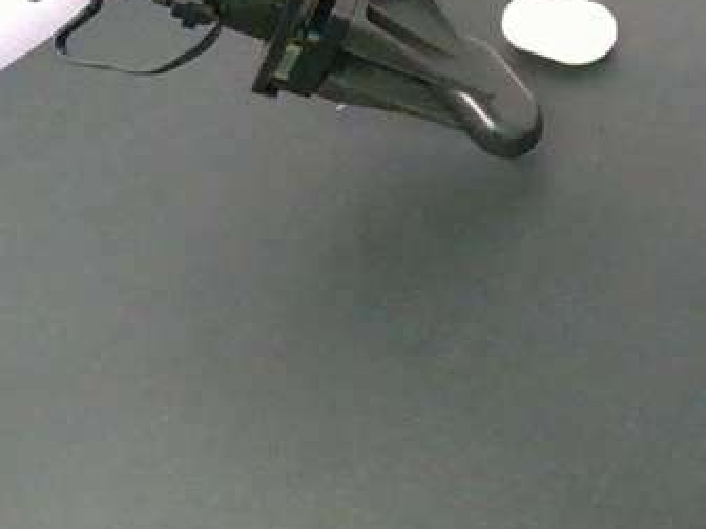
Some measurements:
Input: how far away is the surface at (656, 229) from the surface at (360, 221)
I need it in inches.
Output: 5.5 in
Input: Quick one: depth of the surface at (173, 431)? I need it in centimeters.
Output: 39.4 cm
